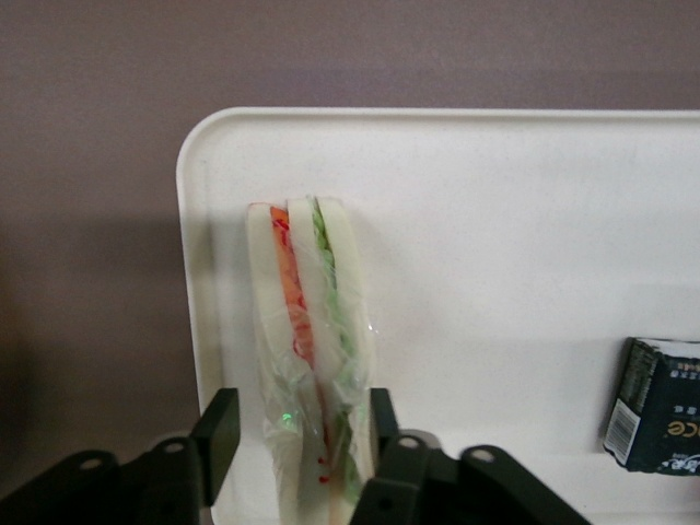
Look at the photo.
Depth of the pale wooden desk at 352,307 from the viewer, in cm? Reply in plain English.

I can't see the pale wooden desk here.

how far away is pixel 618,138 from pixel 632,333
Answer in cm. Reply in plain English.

Around 11.1 cm, point to point.

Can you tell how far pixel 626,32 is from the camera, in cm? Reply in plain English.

About 20.2 cm from the camera.

